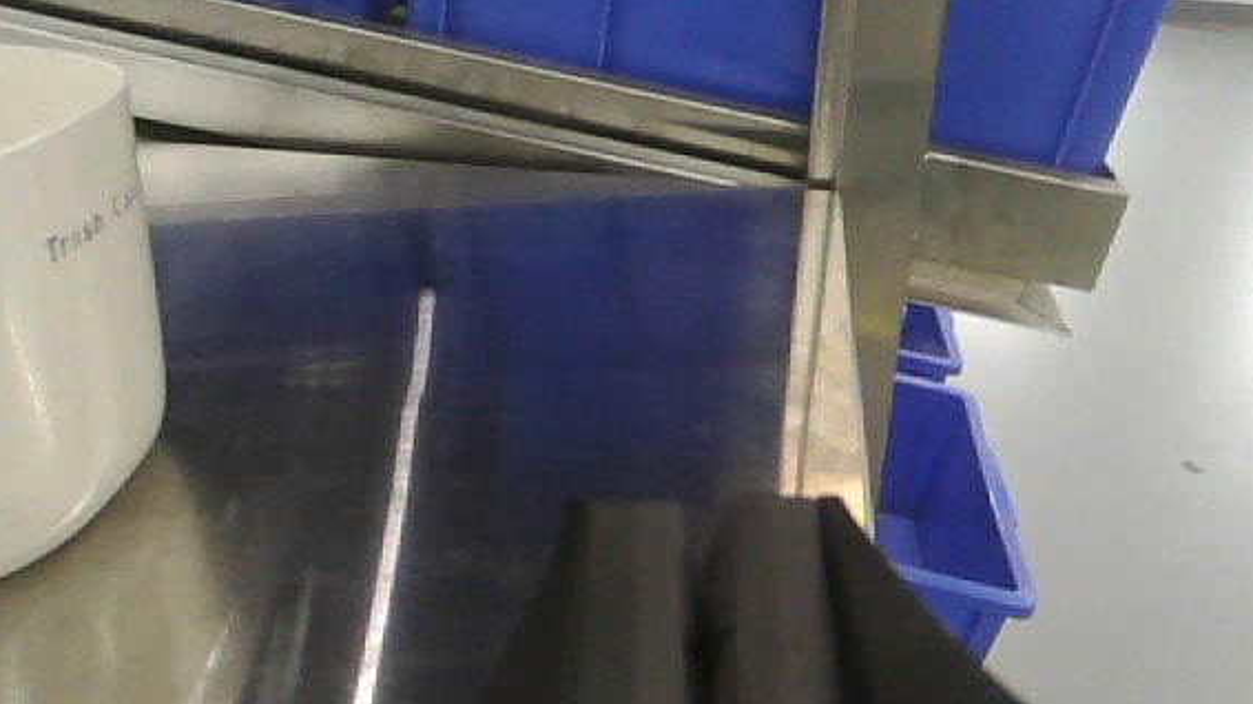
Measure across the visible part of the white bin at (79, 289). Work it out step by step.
Actual size ~ 14.0 cm
Edge pixels: (79, 54), (79, 530)
Size in pixels = 530 - 54 = 476 px
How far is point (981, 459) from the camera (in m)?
1.25
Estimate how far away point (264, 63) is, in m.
0.65
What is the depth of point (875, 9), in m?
0.56
